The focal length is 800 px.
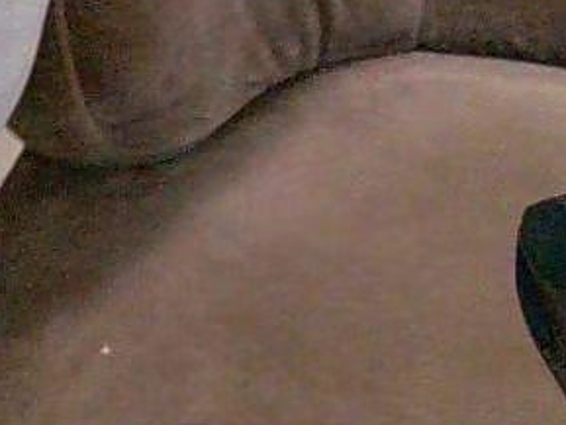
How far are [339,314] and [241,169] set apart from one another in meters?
0.130

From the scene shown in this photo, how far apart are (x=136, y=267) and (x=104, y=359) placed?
0.060 m

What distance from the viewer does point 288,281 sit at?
45.5 cm

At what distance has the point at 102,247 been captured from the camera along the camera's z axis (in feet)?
1.573

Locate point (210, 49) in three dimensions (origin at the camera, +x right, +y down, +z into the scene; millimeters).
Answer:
(-46, -102, 490)

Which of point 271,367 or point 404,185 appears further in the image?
point 404,185

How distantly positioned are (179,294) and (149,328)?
2.6 cm

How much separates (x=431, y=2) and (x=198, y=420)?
350mm

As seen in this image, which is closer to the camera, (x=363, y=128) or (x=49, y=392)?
(x=49, y=392)

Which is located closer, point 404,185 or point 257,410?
point 257,410

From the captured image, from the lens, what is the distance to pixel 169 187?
0.511 m

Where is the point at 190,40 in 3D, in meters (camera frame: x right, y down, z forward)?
(-0.056, -0.105, 0.473)

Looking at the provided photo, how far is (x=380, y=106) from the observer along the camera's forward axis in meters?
0.569

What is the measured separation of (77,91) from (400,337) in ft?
0.736

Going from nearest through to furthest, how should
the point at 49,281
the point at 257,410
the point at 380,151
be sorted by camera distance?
1. the point at 257,410
2. the point at 49,281
3. the point at 380,151

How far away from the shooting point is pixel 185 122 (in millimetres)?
505

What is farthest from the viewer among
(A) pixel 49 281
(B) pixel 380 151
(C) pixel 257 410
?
(B) pixel 380 151

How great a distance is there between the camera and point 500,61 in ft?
2.007

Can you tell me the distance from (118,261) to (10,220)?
0.095m

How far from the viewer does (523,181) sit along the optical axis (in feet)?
1.702

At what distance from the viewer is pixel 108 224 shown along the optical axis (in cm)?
49.1

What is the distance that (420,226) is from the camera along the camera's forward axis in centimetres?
48.6

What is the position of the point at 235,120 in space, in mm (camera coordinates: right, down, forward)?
(-34, -65, 559)
